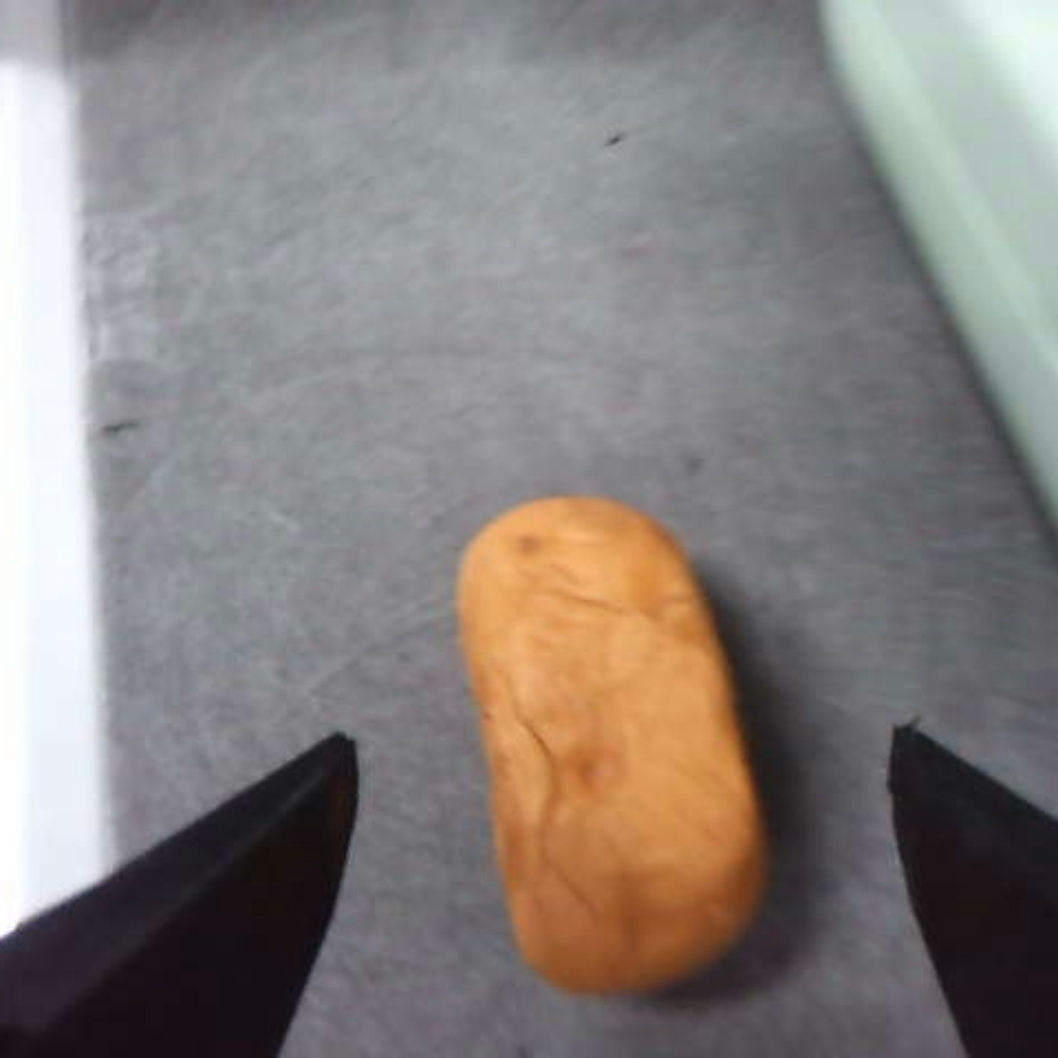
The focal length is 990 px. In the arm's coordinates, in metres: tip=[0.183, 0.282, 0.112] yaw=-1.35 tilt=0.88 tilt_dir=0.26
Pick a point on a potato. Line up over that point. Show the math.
Potato: pixel (607, 739)
Where the gripper would land: (635, 843)
Gap right in the image ≈ -0.005 m
Gap up in the image ≈ 0.017 m
Image right, in the arm's axes = (cos(yaw), sin(yaw)) = (cos(-1.35), sin(-1.35)) = (0.219, -0.976)
Image up, in the arm's axes = (-sin(yaw), cos(yaw)) = (0.976, 0.219)
Move = gap right * image right + gap up * image up = -0.005 * (0.219, -0.976) + 0.017 * (0.976, 0.219) = (0.015, 0.009) m
New position = tip + move = (0.183, 0.282) + (0.015, 0.009) = (0.198, 0.291) m
Distance to move = sqrt(0.015^2 + 0.009^2) = 0.017 m
Lined up already (within 0.02 m)? 0.017 < 0.02, so yes
